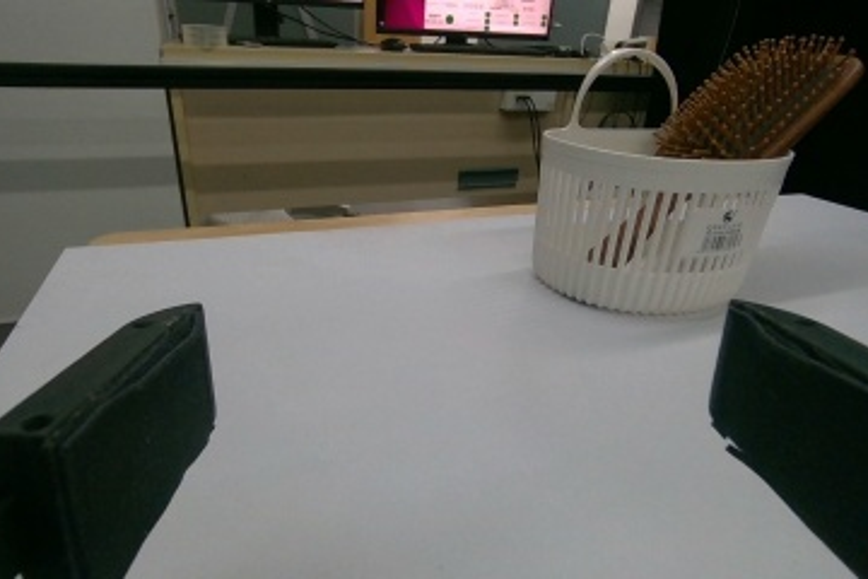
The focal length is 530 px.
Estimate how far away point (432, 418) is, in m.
0.239
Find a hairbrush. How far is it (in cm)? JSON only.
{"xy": [772, 90], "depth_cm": 34.5}
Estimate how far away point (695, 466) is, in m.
0.216
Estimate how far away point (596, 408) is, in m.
0.250
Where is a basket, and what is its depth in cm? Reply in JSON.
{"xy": [652, 223], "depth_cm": 30.7}
